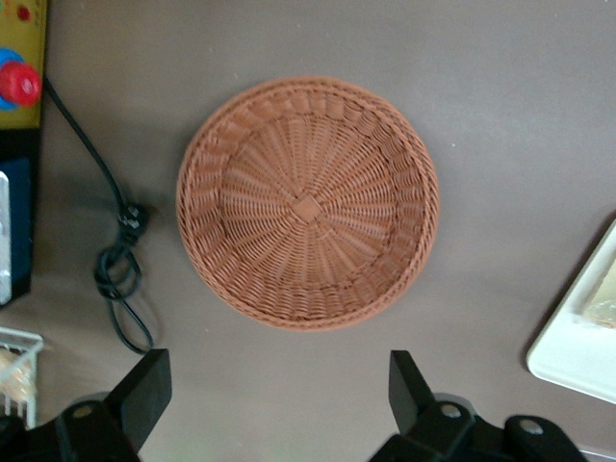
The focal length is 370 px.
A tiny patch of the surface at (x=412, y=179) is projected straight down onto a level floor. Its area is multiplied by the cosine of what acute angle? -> 61°
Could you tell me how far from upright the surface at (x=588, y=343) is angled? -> 90°
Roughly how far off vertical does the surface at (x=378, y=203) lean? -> 88°
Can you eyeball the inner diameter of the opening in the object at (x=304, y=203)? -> 0.274 metres
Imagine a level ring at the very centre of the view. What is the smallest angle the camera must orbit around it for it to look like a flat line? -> 73°
